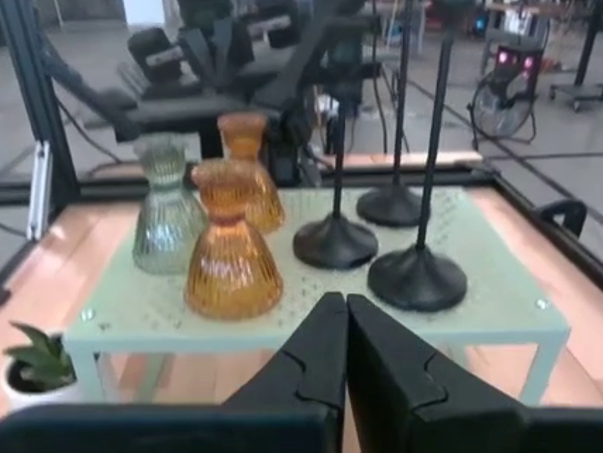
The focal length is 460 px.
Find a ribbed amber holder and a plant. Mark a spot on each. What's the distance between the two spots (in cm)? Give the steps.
Ribbed amber holder: at (234, 282), depth ~ 29.1 cm
Plant: at (42, 357), depth ~ 33.9 cm
Difference across the image ~ 16.3 cm
Depth difference = 33.9 - 29.1 = 4.8 cm
Distance = sqrt(difference across the image**2 + depth difference**2) = sqrt(16.3**2 + 4.8**2) = 17.0 cm
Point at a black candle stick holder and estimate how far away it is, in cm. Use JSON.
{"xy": [416, 280], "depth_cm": 30.3}
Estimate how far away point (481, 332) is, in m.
0.280
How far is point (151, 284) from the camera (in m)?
0.329
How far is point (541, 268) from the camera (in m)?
0.582
